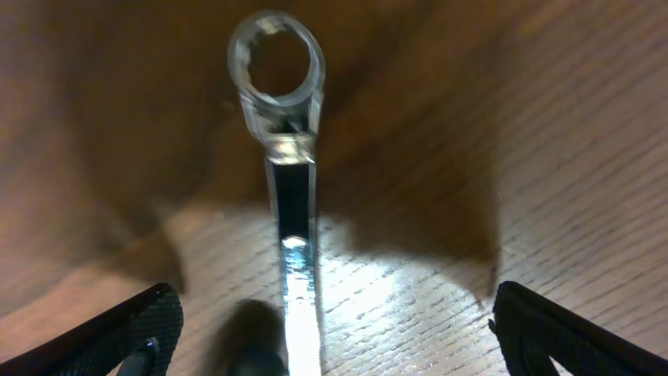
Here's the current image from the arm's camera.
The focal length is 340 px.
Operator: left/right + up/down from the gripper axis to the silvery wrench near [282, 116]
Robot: left 1.1 cm, up 5.3 cm
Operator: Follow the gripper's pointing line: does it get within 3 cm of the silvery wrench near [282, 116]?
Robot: no
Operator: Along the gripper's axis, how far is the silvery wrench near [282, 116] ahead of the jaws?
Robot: 0.6 cm
